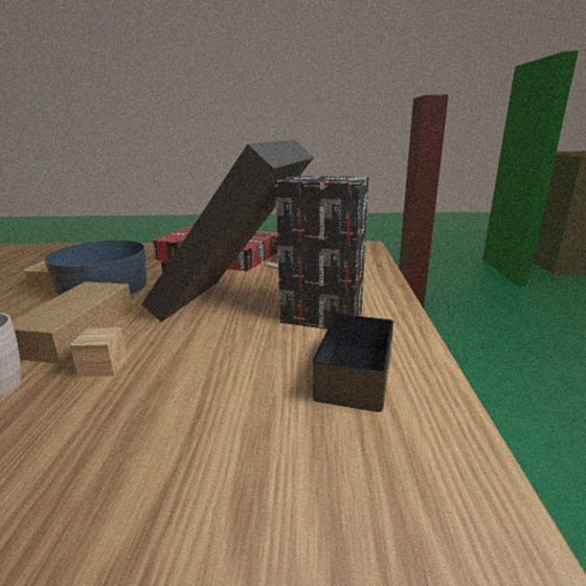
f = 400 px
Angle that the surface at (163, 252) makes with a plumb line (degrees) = 0
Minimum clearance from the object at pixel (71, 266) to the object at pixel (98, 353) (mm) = 147
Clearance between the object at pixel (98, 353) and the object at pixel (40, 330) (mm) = 25
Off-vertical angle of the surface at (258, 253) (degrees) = 0
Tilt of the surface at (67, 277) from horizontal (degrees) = 85
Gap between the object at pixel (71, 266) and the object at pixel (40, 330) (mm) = 9
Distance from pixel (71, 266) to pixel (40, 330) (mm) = 144
